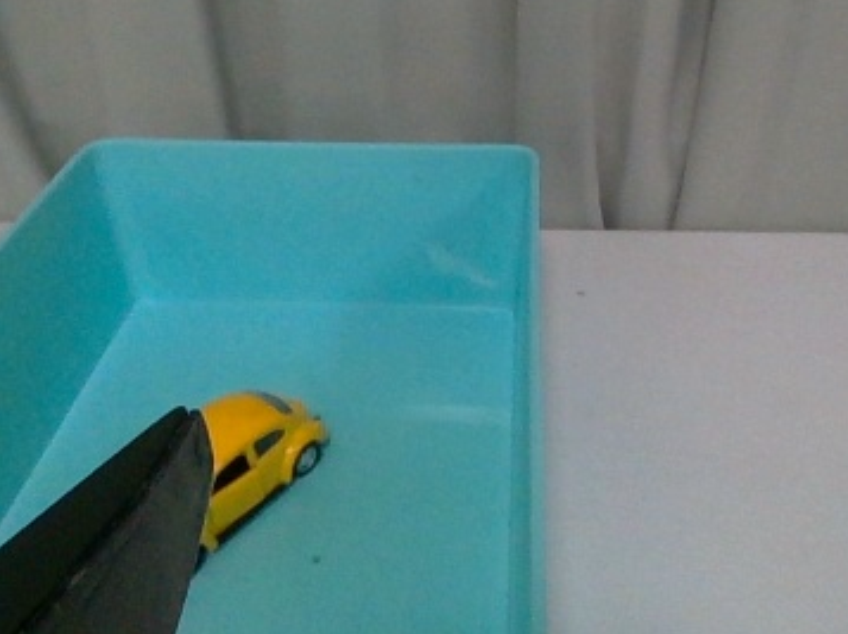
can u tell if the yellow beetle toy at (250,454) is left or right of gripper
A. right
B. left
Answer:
B. left
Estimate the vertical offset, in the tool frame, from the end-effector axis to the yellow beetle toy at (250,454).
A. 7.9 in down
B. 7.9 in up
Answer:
A. 7.9 in down
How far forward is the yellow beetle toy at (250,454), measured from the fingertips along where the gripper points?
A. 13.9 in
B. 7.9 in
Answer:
B. 7.9 in
